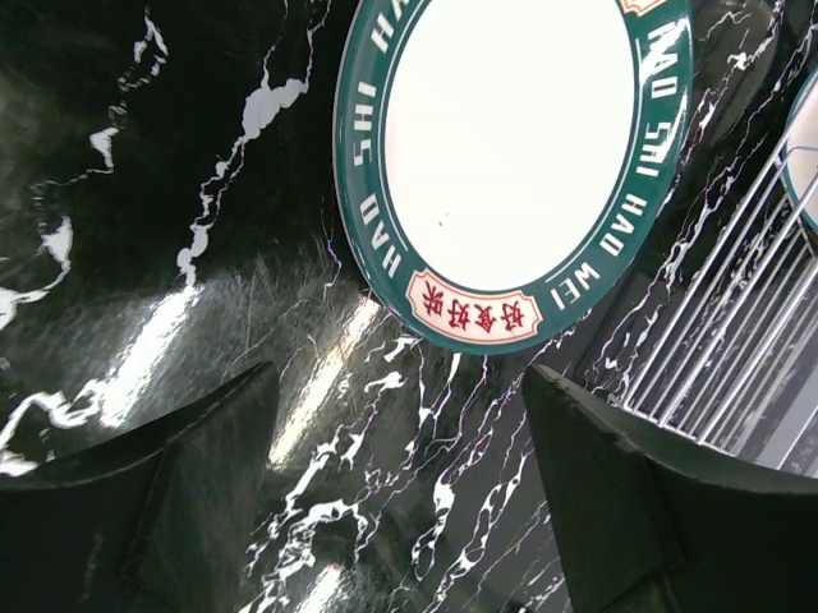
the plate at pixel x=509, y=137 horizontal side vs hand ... Right.
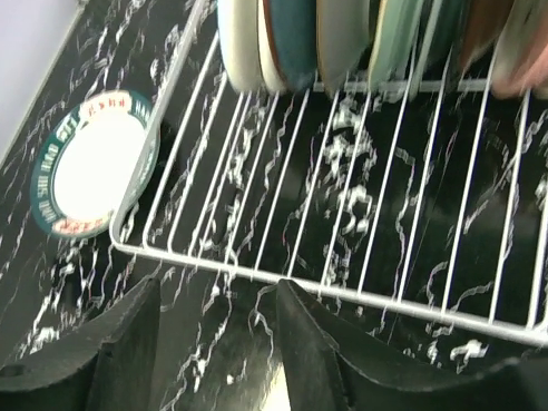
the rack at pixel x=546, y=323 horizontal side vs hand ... Right.
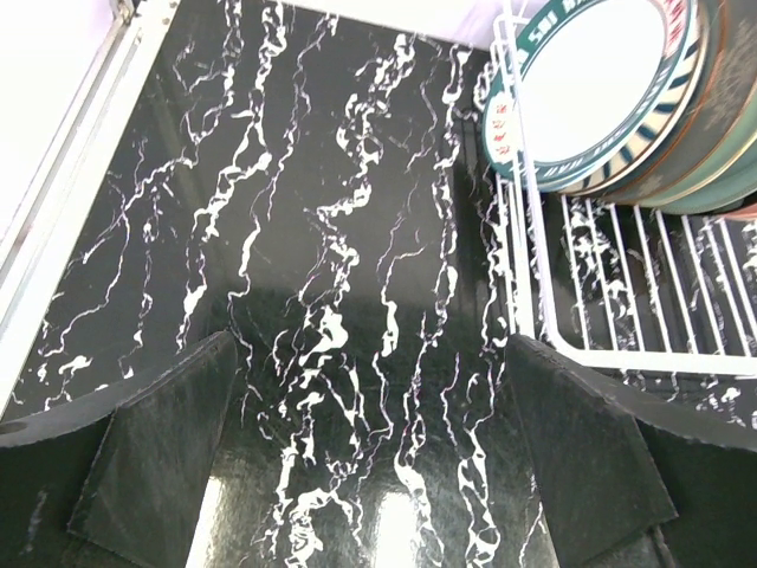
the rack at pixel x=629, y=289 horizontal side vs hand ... Right.
